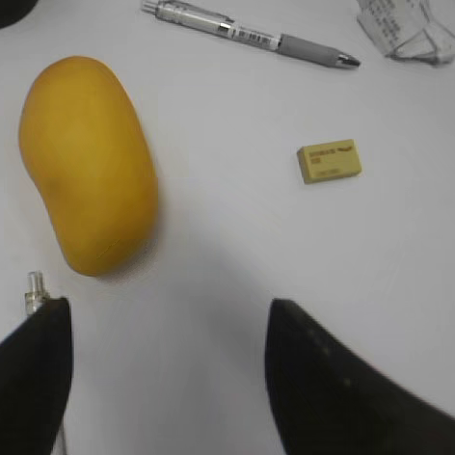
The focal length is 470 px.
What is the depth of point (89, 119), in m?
0.23
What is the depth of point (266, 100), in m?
0.30
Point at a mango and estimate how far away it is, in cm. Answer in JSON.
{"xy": [86, 155], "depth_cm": 22.8}
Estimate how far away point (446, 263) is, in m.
0.28
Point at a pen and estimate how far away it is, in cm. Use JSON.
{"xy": [175, 12], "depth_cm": 29.9}
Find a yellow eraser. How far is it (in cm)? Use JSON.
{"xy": [326, 161], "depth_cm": 27.9}
